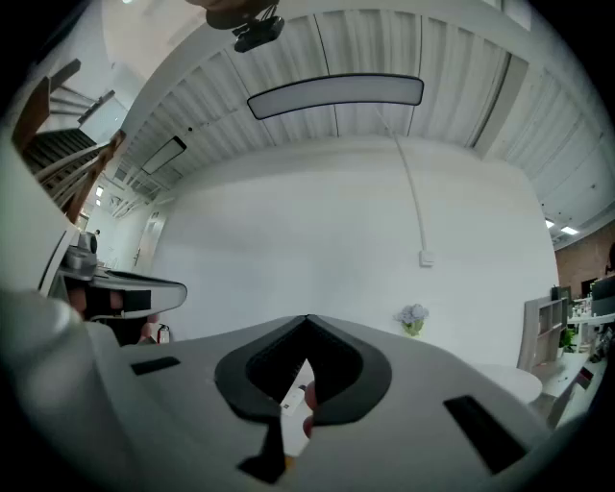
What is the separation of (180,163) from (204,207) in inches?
57.98

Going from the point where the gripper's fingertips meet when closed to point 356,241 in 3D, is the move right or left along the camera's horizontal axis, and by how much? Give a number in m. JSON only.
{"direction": "right", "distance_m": 0.324}

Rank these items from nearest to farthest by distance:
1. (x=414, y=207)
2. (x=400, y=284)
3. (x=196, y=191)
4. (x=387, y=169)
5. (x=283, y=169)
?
(x=400, y=284)
(x=414, y=207)
(x=387, y=169)
(x=283, y=169)
(x=196, y=191)

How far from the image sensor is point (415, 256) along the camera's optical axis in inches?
29.98

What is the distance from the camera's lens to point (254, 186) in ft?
4.351

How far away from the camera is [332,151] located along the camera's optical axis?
4.059 feet

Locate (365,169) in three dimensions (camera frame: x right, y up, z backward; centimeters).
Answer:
(48.4, 62.1, -106.7)

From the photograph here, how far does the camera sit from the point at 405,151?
1.041 metres

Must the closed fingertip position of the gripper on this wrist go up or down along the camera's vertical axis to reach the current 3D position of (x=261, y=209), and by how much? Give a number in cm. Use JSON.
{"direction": "up", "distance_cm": 36.0}

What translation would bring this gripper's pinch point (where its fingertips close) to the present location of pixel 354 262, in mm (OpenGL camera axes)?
(293, -55, -741)

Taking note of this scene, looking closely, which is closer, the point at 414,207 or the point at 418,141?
the point at 414,207

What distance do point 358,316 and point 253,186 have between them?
140.5cm

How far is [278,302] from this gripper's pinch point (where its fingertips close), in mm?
853

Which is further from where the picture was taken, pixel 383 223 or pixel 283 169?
pixel 283 169

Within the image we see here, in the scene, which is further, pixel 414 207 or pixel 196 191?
pixel 196 191

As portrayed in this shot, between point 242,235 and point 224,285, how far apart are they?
1.406 ft

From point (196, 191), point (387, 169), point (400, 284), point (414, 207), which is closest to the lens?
point (400, 284)

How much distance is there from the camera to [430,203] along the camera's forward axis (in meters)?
0.835

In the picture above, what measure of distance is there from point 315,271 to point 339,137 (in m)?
1.378

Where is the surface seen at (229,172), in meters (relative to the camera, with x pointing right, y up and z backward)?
(-0.972, 0.911, -1.585)

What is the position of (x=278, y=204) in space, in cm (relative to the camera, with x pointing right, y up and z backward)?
(-23.5, 33.6, -115.8)

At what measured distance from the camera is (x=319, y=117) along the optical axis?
1.157 m

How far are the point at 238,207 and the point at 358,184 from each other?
1080 millimetres

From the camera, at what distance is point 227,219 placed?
126.8 cm

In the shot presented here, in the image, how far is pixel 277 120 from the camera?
1.243 metres

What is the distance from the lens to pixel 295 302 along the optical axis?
0.854 meters

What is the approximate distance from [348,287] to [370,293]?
131 millimetres
